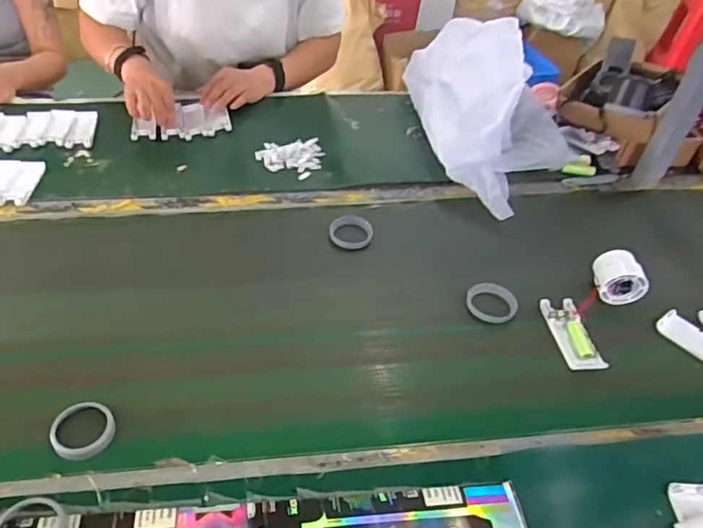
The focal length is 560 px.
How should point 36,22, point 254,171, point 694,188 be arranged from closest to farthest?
point 254,171 → point 694,188 → point 36,22

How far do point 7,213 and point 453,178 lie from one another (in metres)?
0.65

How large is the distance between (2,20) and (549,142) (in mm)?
1069

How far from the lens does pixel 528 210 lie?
84.3 cm

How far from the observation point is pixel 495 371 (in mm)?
657

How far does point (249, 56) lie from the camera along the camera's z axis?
107.5 centimetres

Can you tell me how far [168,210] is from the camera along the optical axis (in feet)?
2.60

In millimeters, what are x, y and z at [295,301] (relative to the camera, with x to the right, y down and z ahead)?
(-76, 50, 740)

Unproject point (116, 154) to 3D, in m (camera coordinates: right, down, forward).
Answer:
(-0.381, -0.177, 0.883)

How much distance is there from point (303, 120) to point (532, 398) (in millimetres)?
632

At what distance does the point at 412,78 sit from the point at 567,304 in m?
0.56

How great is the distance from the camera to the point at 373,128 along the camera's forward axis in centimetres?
101.5

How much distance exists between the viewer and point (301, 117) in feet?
3.36

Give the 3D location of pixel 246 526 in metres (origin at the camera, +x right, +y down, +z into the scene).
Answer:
(-0.091, 0.227, 0.469)

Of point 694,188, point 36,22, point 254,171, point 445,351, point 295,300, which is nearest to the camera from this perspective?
point 445,351

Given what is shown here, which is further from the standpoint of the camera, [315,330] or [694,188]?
[694,188]

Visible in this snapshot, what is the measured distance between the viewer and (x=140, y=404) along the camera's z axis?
55.5cm

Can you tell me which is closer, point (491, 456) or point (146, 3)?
point (491, 456)

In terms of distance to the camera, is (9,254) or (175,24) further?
(175,24)

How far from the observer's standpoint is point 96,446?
1.715ft

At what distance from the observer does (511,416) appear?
61.4cm

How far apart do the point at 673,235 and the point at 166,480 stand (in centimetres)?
78.7

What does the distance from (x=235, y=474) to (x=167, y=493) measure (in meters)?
0.06
